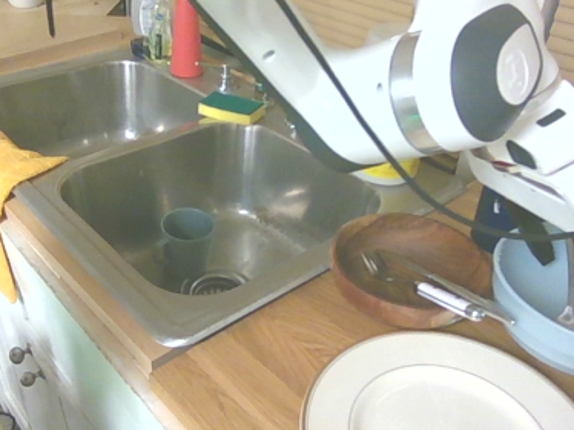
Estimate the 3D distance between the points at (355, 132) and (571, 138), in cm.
16.0
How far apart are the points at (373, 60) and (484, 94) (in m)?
0.09
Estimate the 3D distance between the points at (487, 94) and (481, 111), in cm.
1.1
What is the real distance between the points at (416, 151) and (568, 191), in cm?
12.3
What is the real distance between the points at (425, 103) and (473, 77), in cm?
3.4
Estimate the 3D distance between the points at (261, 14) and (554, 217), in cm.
31.6
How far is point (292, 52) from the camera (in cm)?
46.0
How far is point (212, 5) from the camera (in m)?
0.41
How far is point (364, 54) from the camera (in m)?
0.47
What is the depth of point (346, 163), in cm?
51.5
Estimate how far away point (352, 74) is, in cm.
46.8
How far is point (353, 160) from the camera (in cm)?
50.6
